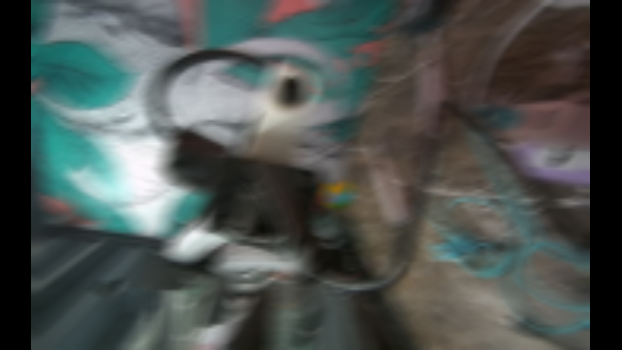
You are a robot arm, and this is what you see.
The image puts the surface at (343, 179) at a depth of 674 mm.
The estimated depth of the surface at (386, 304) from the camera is 370 mm.
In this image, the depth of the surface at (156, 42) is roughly 537 mm.
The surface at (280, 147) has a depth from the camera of 171 mm.
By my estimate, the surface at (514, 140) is 167 mm from the camera.
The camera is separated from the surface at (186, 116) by 608 mm.
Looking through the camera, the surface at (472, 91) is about 287 mm away.
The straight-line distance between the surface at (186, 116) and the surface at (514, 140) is 724 mm.
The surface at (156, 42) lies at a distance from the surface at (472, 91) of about 741 mm.
